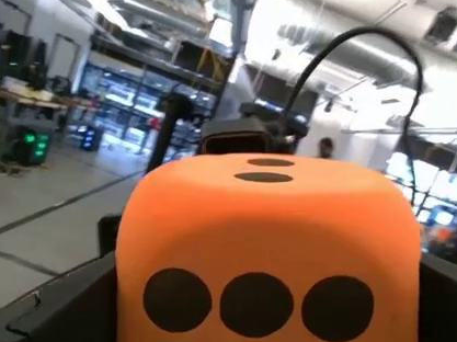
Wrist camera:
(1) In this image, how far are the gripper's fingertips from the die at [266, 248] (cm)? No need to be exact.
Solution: 3 centimeters
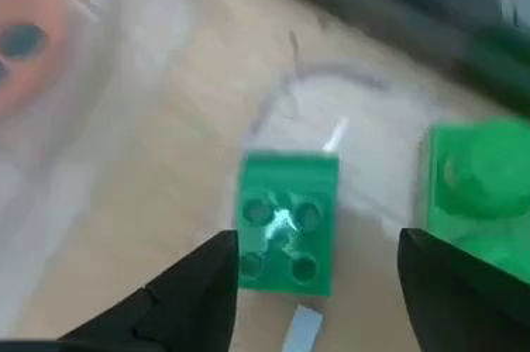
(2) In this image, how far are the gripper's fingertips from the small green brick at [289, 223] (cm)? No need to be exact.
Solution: 3 centimeters
